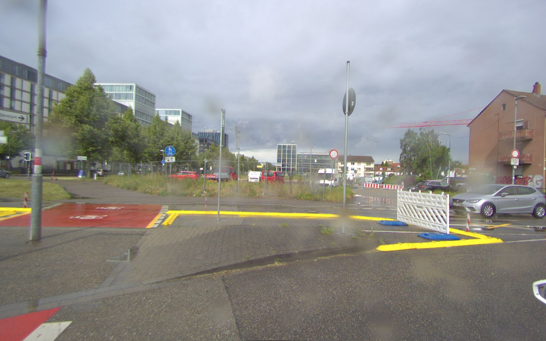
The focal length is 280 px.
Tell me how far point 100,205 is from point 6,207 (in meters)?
2.59

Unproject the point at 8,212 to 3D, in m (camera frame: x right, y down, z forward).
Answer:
(-8.05, 1.15, 8.47)

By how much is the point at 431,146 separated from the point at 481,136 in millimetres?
23656

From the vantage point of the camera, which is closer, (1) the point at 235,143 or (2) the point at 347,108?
(2) the point at 347,108

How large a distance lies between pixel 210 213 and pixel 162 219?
2.51 m

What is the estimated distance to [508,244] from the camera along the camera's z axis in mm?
6430

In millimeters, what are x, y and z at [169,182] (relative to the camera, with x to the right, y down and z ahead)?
(-6166, 524, 16420)

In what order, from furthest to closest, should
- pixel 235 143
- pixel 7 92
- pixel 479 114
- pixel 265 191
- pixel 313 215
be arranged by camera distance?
1. pixel 7 92
2. pixel 479 114
3. pixel 265 191
4. pixel 235 143
5. pixel 313 215

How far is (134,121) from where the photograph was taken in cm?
5056

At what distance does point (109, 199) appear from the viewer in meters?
12.6

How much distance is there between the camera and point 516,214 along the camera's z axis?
1238cm

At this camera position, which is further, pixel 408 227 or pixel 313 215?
pixel 313 215

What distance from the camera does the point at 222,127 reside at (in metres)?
8.58

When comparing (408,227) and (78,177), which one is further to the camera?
(78,177)

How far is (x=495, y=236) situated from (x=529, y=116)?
3703 cm

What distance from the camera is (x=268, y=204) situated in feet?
43.3

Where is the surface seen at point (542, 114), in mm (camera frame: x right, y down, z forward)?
(30858, -6490, 32339)

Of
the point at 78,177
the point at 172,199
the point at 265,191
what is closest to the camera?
the point at 172,199

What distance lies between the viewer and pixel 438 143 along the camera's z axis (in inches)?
2476

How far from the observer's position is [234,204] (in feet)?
41.7

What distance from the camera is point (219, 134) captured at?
332 inches

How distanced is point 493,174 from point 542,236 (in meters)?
37.0

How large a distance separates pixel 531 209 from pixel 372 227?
1072cm
